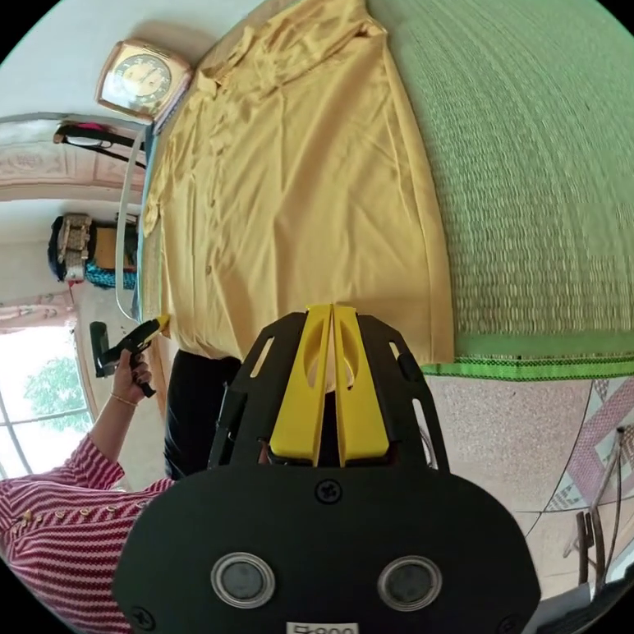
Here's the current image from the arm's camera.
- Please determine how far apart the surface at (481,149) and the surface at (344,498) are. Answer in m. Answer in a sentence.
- Taking depth into account, the surface at (481,149) and the surface at (344,498) are 0.215 m apart.
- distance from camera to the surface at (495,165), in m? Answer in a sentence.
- Judging by eye, the surface at (495,165) is 0.112 m from the camera.
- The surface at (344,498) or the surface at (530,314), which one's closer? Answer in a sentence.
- Of the two, the surface at (530,314) and the surface at (344,498), the one nearest the camera is the surface at (344,498).
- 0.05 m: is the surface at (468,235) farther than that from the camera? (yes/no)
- Yes
